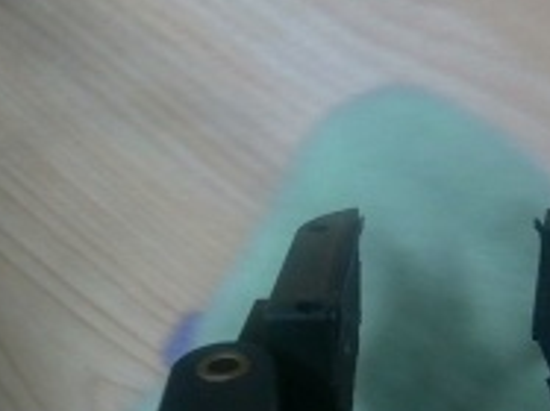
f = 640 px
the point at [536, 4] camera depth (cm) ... 17.0
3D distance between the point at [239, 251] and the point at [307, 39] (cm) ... 6.4
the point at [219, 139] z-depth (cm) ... 16.7
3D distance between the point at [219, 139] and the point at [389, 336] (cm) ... 6.8
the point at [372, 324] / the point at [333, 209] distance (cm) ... 3.2
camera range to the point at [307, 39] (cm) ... 17.8
